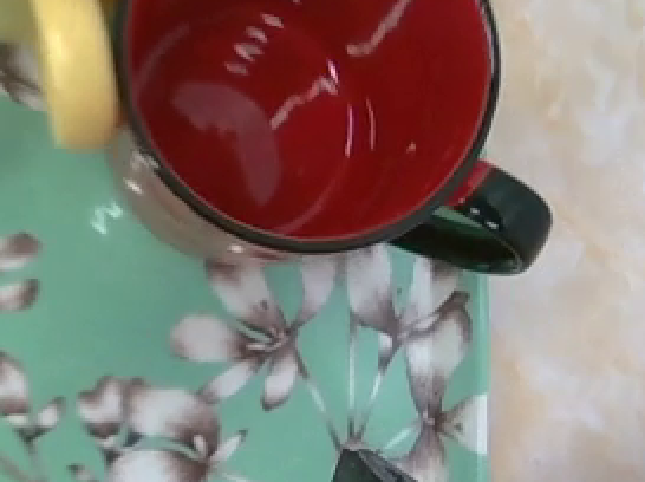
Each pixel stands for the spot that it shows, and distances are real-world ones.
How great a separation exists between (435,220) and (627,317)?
12.7 cm

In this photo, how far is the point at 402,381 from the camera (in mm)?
306

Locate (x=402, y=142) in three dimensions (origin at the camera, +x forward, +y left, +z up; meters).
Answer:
(0.248, -0.019, 0.024)

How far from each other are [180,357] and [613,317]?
0.489 ft

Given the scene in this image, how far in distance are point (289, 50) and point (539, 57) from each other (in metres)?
0.09

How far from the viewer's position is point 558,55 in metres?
0.34

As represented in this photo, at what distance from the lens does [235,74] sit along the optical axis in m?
0.29

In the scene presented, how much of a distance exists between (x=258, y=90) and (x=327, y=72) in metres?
0.02

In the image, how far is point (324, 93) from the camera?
29.0 centimetres

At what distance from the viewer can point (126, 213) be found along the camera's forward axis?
0.929 ft

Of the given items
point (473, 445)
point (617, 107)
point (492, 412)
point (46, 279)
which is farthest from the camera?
point (617, 107)

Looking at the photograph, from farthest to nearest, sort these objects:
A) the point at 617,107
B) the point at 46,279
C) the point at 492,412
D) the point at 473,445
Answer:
1. the point at 617,107
2. the point at 492,412
3. the point at 473,445
4. the point at 46,279

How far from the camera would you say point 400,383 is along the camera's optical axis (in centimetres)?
30.5

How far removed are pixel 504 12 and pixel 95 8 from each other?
6.89 inches

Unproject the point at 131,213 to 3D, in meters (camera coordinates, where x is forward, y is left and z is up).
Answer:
(0.283, 0.059, 0.009)

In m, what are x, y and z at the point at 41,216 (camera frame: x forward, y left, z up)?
(0.276, 0.085, 0.008)

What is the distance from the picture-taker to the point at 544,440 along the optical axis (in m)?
0.32

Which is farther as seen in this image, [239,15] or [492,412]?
[492,412]

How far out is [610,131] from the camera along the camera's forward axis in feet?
1.11

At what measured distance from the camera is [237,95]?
0.29 m

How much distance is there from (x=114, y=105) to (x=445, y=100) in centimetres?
8.2

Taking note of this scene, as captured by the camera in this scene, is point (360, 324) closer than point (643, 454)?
Yes

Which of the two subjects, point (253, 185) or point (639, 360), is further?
point (639, 360)
